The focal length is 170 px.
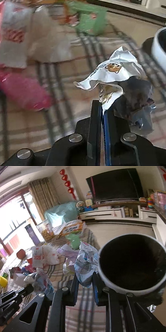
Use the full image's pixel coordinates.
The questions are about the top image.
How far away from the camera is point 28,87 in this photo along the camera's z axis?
18.0 cm

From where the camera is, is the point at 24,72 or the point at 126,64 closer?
the point at 126,64

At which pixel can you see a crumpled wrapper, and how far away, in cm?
(118,71), 12.0 cm

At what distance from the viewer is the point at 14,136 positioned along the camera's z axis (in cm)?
16.3

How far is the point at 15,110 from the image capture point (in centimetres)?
18.5

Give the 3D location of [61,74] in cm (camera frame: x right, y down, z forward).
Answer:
(-3.0, -1.2, 23.1)

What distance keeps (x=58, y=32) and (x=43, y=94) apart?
94mm

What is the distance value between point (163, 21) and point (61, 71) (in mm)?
1681

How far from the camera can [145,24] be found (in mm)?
1523

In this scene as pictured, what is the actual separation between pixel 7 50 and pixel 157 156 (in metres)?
0.18

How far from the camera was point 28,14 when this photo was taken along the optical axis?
0.643ft

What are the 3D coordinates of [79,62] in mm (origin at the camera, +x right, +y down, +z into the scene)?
(-5, -30, 249)

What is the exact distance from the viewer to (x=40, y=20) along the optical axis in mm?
209

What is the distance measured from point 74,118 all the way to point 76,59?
101 millimetres

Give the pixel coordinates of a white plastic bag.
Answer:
[47, 36]

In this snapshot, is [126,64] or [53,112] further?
[53,112]

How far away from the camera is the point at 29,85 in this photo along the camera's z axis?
18.1 centimetres

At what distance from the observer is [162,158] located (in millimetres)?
68

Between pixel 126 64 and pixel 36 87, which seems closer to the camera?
pixel 126 64
